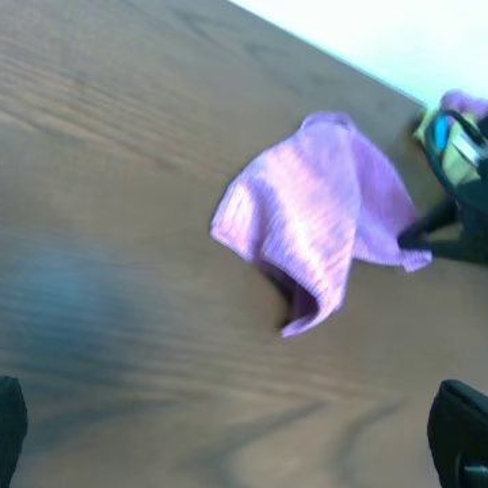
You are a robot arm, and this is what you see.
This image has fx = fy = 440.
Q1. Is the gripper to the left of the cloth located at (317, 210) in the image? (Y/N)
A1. Y

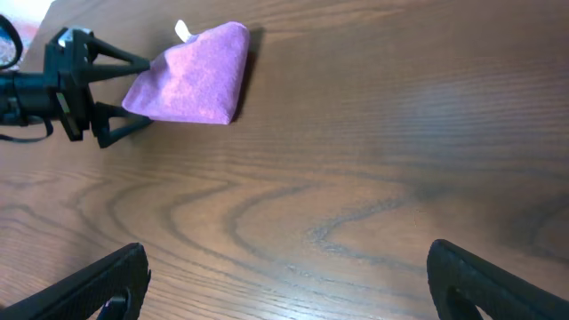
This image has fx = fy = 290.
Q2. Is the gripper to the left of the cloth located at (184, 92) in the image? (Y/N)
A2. N

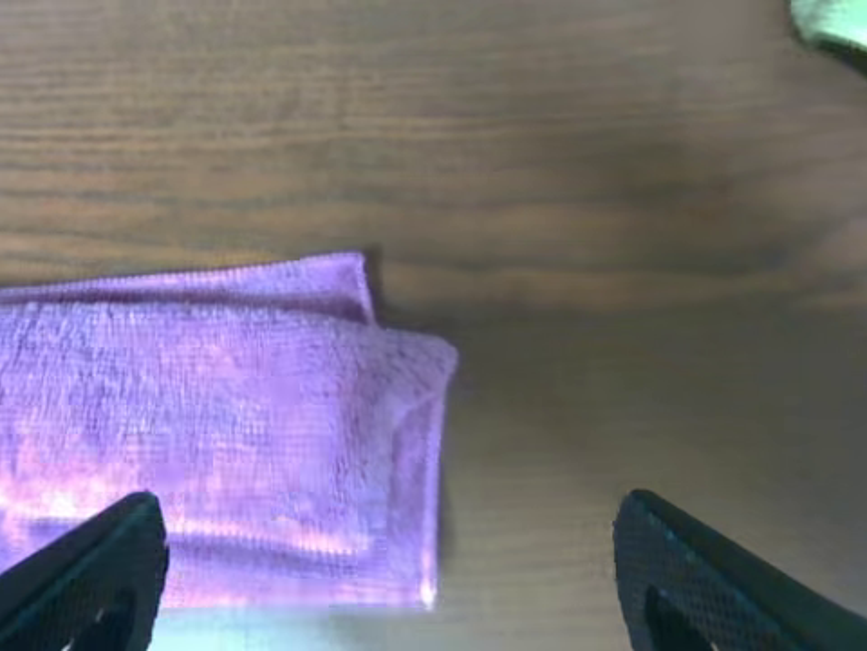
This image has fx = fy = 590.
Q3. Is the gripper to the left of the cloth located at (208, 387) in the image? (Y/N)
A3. N

